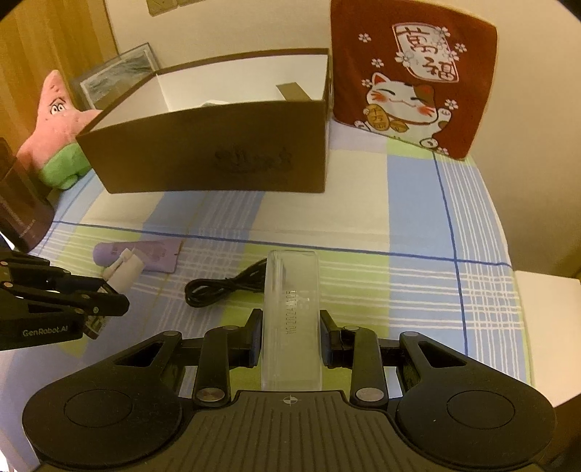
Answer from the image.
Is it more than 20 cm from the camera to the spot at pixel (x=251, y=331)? no
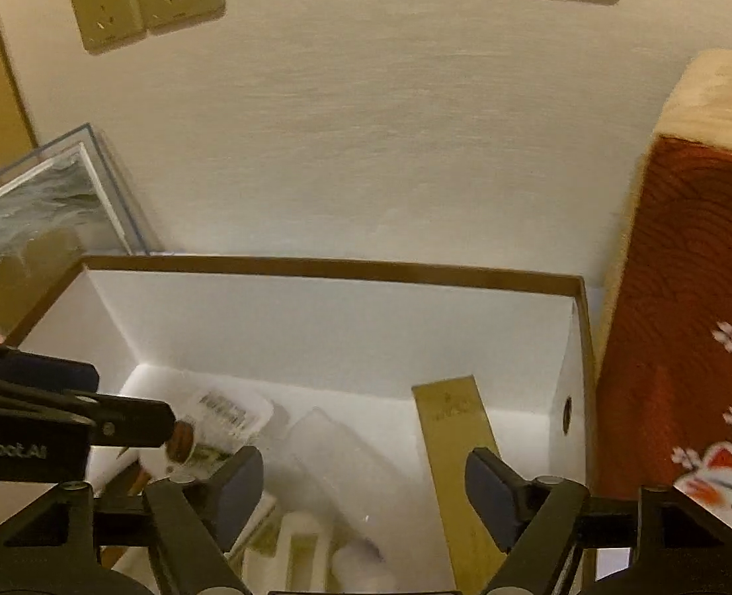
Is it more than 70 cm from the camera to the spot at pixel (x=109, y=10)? no
